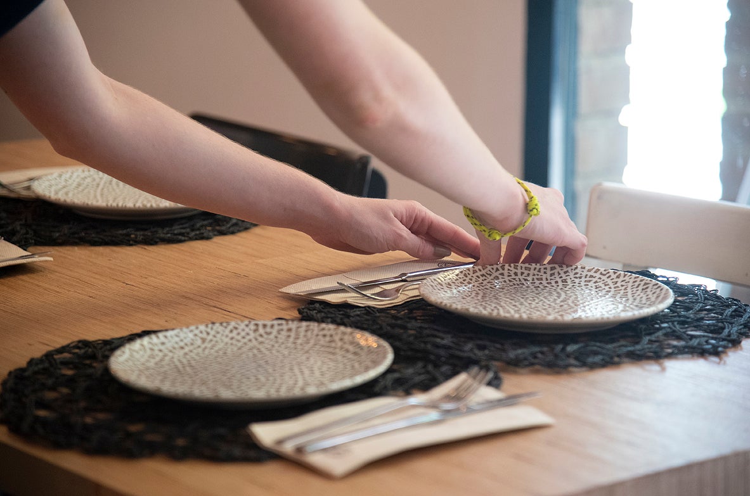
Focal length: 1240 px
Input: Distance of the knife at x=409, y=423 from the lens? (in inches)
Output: approx. 40.4 inches
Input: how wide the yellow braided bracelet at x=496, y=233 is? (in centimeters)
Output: approx. 6.6 centimeters
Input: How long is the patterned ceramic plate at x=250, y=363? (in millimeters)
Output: approx. 266 millimeters
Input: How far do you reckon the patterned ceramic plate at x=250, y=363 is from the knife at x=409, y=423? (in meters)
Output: approx. 0.210 meters
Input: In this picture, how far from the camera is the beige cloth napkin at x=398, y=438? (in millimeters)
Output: approx. 1006 millimeters
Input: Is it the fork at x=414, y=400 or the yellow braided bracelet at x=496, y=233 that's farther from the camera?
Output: the yellow braided bracelet
